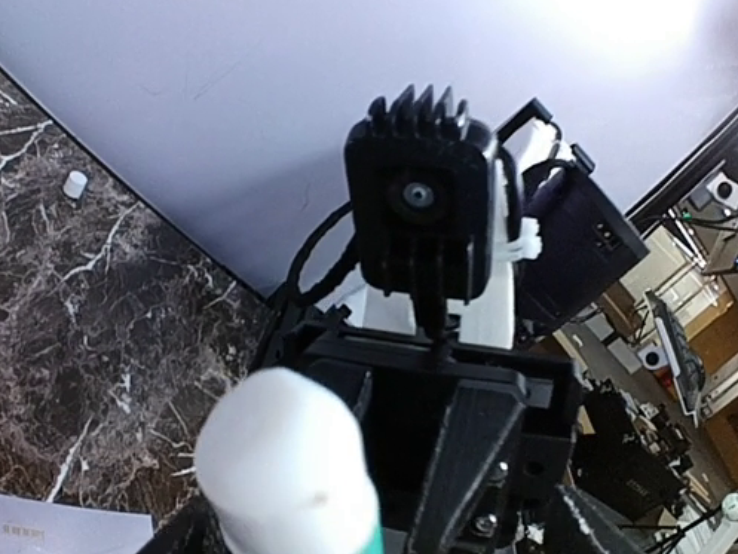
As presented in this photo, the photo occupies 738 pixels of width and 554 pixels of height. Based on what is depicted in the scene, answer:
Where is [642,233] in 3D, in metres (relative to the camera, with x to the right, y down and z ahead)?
(0.390, -0.058, 0.655)

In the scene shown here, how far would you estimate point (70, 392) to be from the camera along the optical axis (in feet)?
1.261

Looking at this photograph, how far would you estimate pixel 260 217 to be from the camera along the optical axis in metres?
0.710

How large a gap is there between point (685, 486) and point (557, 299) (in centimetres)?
408.1

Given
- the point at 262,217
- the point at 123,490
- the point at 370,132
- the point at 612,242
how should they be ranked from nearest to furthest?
the point at 370,132, the point at 612,242, the point at 123,490, the point at 262,217

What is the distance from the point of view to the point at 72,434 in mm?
360

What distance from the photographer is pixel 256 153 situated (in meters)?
0.666

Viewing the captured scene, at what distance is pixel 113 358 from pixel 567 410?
42.7 cm

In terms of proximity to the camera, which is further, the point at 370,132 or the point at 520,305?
the point at 520,305

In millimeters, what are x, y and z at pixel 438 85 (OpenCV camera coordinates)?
(88, -240, 606)

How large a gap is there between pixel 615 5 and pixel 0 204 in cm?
75.9

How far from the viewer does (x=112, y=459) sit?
374 millimetres

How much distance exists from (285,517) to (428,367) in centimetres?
9.6

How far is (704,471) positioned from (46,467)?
5.751 meters

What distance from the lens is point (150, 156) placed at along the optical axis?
0.676 meters

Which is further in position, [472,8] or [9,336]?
[472,8]

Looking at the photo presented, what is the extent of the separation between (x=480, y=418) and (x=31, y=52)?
0.814 meters

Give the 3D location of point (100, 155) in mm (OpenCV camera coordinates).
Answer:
(-405, -178, 678)

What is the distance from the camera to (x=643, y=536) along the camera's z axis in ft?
10.018

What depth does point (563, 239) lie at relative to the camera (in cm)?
20.3

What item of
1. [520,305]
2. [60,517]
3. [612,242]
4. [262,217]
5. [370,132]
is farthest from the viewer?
[262,217]

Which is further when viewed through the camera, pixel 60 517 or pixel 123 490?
pixel 123 490

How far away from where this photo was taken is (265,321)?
0.666 m
